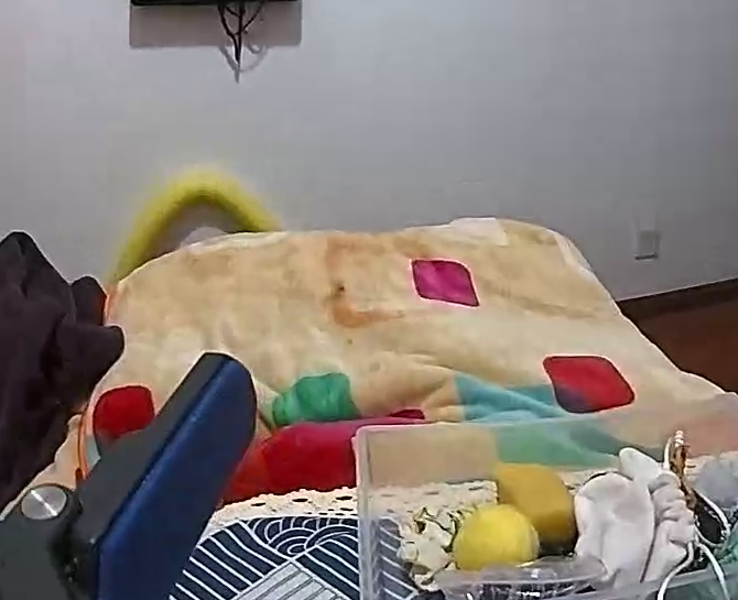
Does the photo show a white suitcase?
Nope

Point to a cream blanket, then give the depth in m.
(358, 306), 0.844 m

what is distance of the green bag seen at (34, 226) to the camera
No green bag in this image

